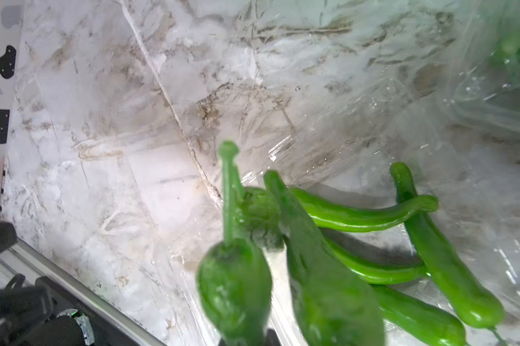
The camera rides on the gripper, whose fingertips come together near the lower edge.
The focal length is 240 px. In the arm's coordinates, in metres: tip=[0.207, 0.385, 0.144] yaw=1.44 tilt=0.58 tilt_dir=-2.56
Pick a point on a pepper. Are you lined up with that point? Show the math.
Pepper: pixel (332, 216)
Where the gripper would land: (308, 261)
Gap right in the image ~ 0.021 m
Gap up in the image ~ 0.040 m
Image right, in the arm's axes = (cos(yaw), sin(yaw)) = (cos(1.44), sin(1.44)) = (0.130, 0.991)
Image up, in the arm's axes = (-sin(yaw), cos(yaw)) = (-0.991, 0.130)
Move = gap right * image right + gap up * image up = 0.021 * (0.130, 0.991) + 0.040 * (-0.991, 0.130) = (-0.037, 0.026) m
Goal = tip + move = (0.207, 0.385) + (-0.037, 0.026) = (0.170, 0.411) m
Length of the move = sqrt((-0.037)**2 + 0.026**2) = 0.045 m
Lined up (within 0.02 m)? 0.045 >= 0.02, so no
